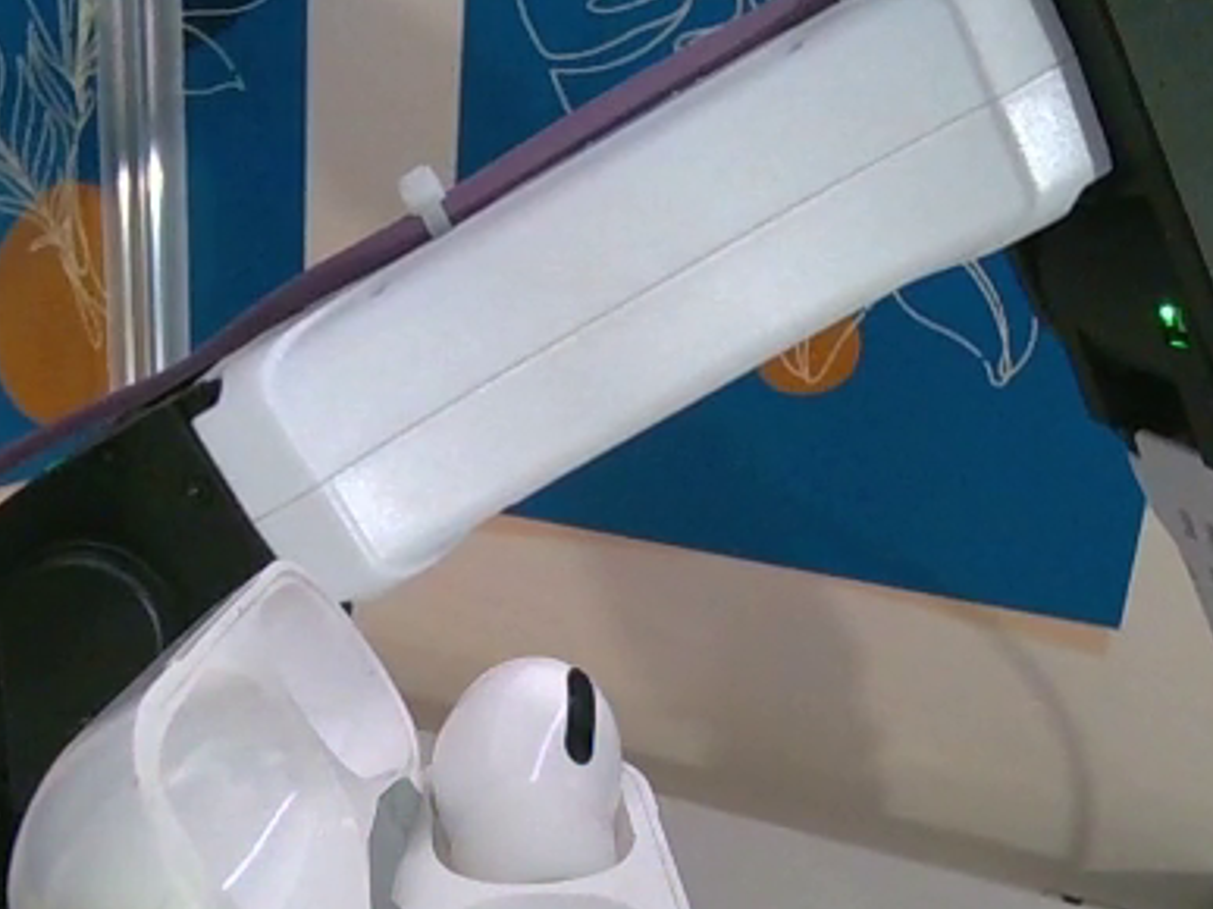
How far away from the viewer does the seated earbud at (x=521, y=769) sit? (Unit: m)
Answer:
0.085 m
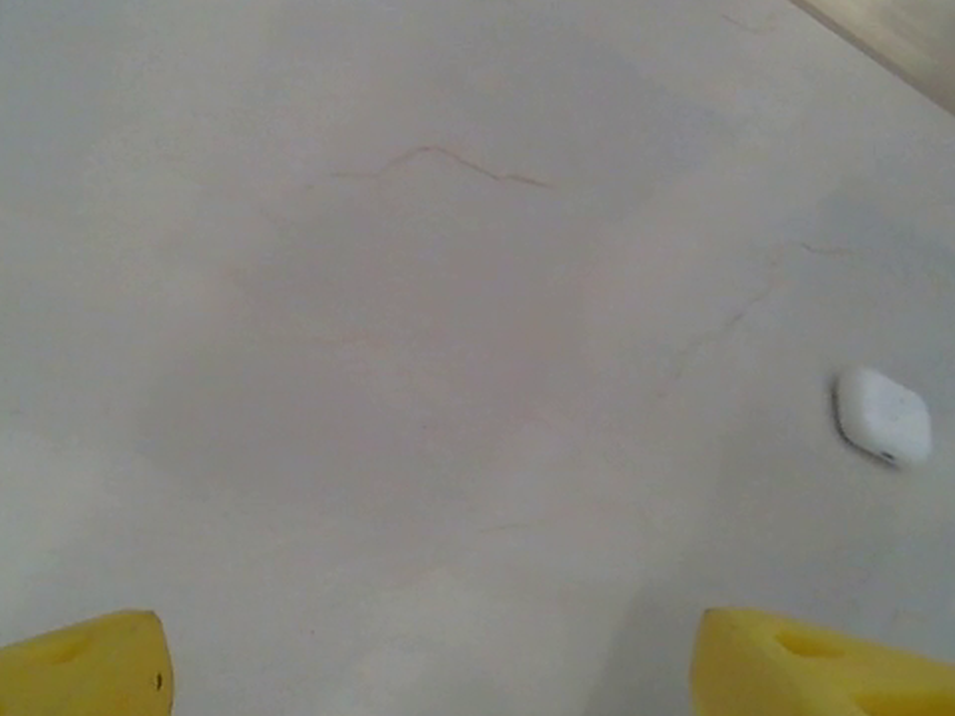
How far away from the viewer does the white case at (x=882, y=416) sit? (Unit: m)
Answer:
0.403 m
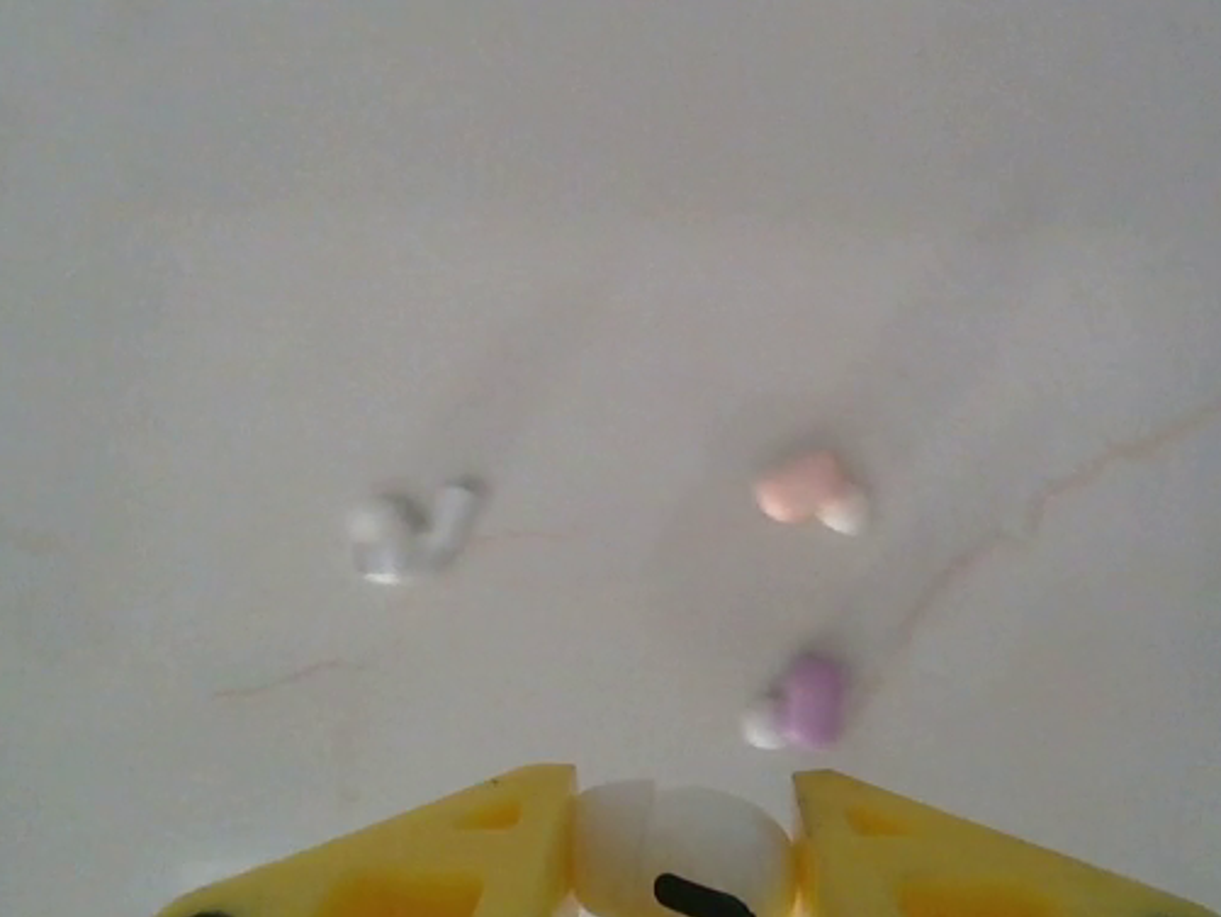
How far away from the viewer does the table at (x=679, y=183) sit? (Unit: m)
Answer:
0.240 m
